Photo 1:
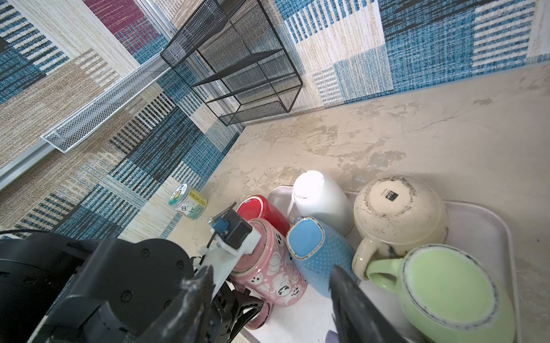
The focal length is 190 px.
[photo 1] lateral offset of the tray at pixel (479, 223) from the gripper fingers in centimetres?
Roughly 26.0 cm to the right.

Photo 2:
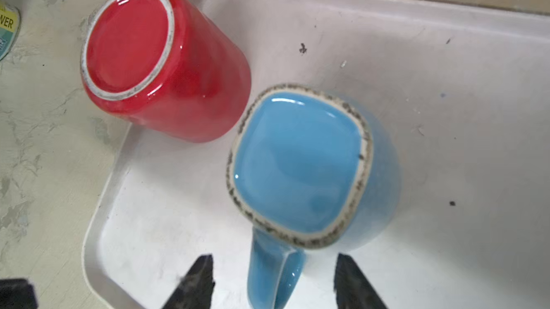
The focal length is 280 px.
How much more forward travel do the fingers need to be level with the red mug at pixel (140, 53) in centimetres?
Approx. 10.2 cm.

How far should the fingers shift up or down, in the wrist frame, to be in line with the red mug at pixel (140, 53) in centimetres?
Offset is 4.6 cm up.

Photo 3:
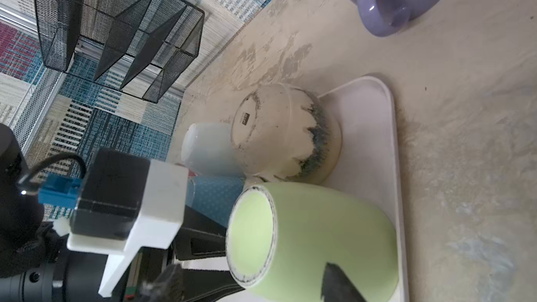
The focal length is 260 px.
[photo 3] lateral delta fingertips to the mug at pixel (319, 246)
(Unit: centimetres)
4.1 cm to the right, more or less.

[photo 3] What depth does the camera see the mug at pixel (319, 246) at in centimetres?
Depth: 16.4 cm.

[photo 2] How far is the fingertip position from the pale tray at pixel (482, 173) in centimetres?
About 14.5 cm straight-line.

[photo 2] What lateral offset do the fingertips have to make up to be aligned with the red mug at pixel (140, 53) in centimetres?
8.2 cm to the left to line up with the red mug at pixel (140, 53).

